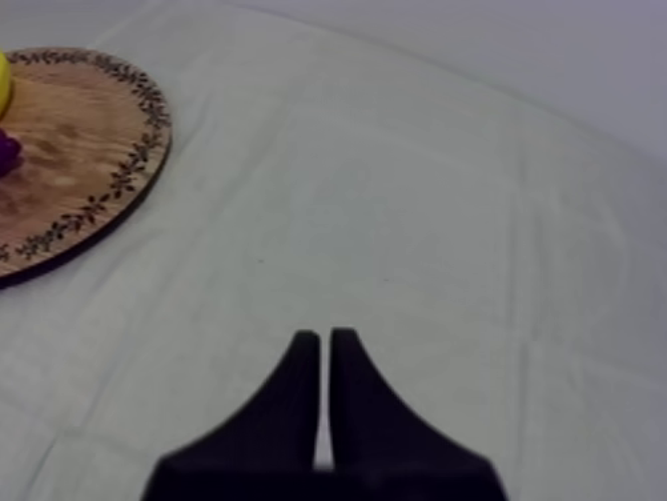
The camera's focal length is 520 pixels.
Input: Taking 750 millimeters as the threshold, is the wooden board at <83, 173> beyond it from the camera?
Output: nope
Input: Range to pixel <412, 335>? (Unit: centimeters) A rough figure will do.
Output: roughly 33 centimeters
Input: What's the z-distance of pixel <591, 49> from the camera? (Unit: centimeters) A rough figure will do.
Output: roughly 54 centimeters
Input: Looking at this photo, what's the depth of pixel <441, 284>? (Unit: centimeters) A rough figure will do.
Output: roughly 37 centimeters
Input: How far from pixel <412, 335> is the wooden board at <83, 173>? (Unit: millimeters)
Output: roughly 269 millimeters
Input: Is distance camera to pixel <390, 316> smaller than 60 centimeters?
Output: yep
